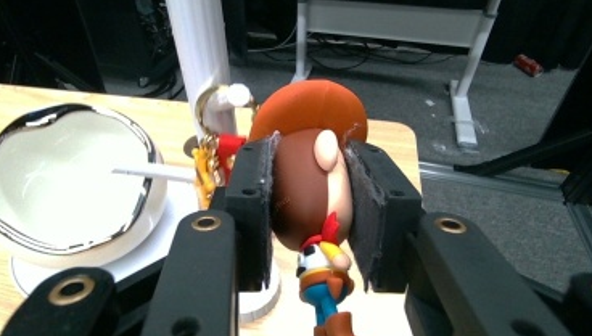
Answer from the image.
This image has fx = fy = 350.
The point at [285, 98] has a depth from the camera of 9.8 cm.
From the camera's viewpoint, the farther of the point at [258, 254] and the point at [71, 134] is the point at [71, 134].
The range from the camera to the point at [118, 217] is 30.6 cm.
